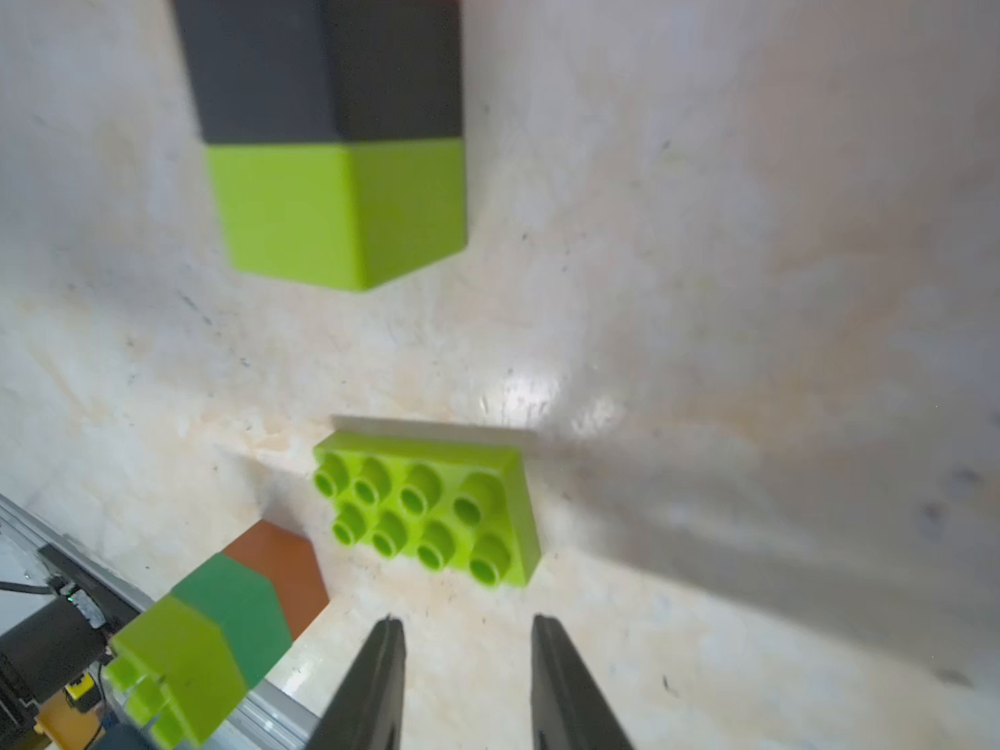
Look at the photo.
Question: Ignore everything else; how wide is the green brick at column 432, row 502? Measure in cm.
Answer: about 3.0 centimeters

Question: what depth is the long lime brick at column 333, row 213 at
Measure in cm.
Answer: about 6.5 centimeters

Question: How long is the long lime brick at column 333, row 213, as best you can tell? Measure in cm.
Answer: about 4.2 centimeters

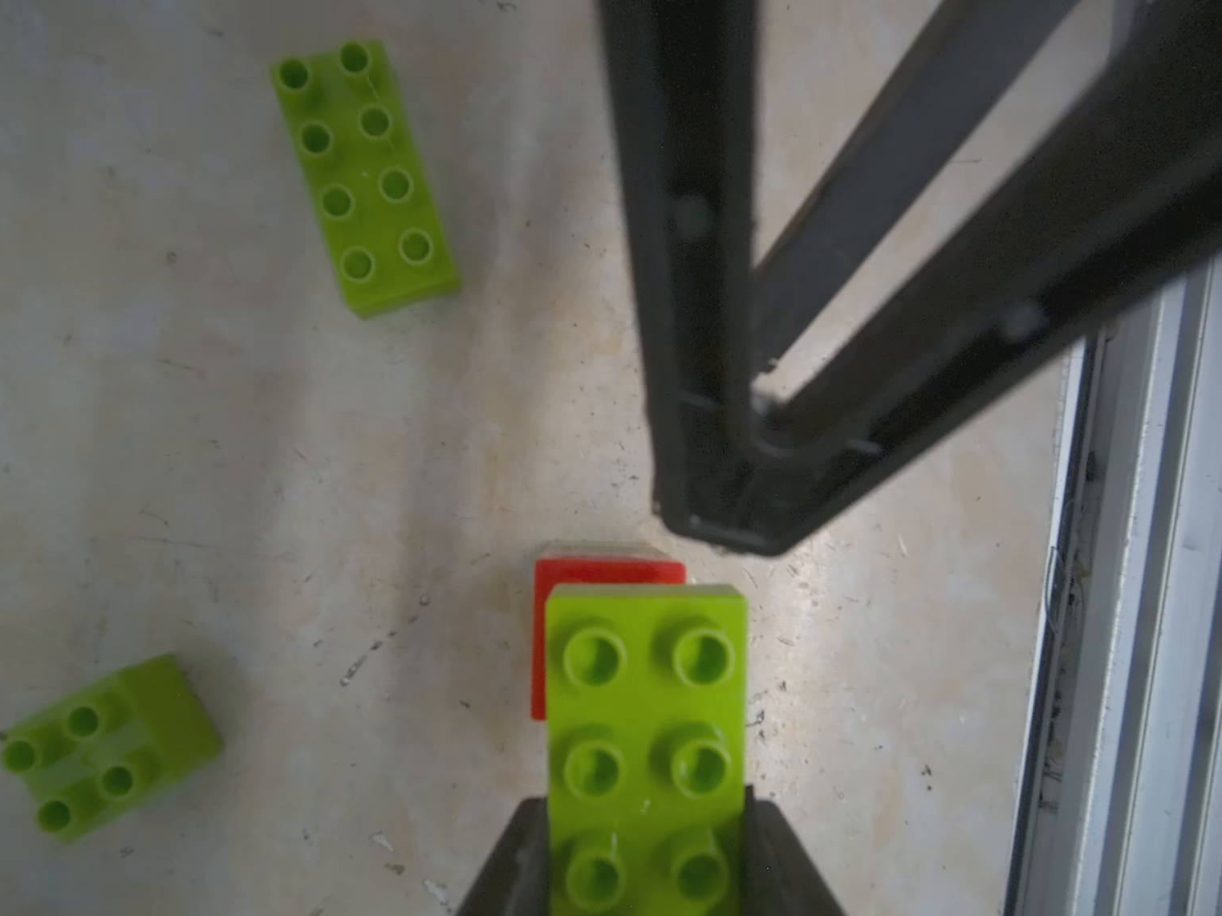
Question: Ignore everything else; how wide is the small lime green lego brick at column 337, row 91? Measure in cm.
Answer: about 2.9 centimeters

Question: what depth is the small lime green lego brick at column 337, row 91 at
Measure in cm.
Answer: about 14.1 centimeters

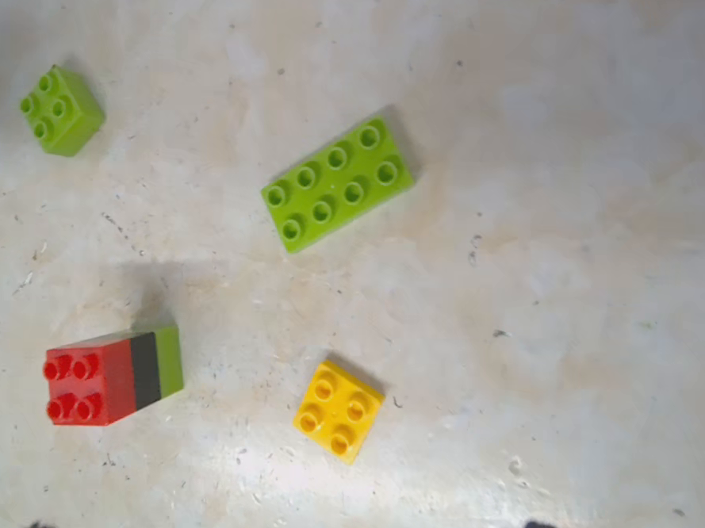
Question: Ignore everything else; how wide is the long studded lime brick at column 352, row 174? Measure in cm.
Answer: about 3.3 centimeters

Question: what depth is the long studded lime brick at column 352, row 174 at
Measure in cm.
Answer: about 23.1 centimeters

